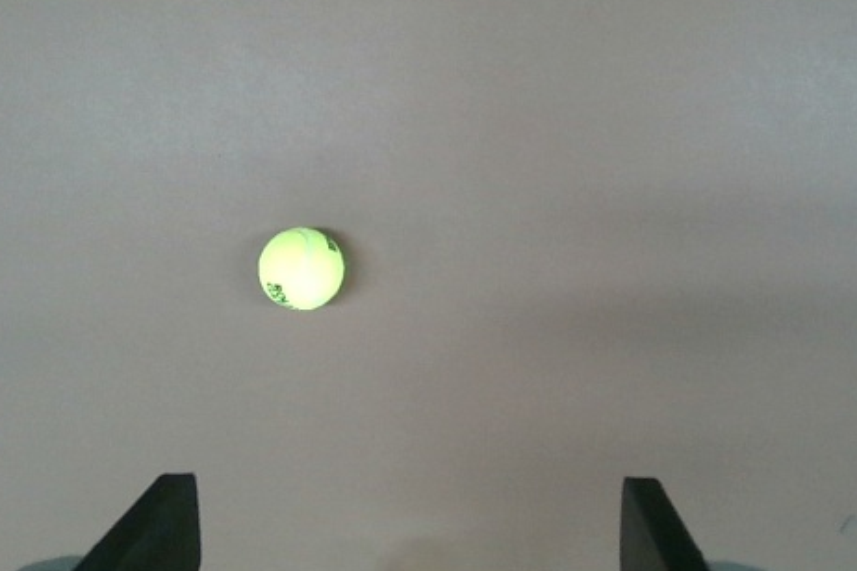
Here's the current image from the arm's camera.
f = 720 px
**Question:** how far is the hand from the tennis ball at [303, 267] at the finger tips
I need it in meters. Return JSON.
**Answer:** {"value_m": 0.434}

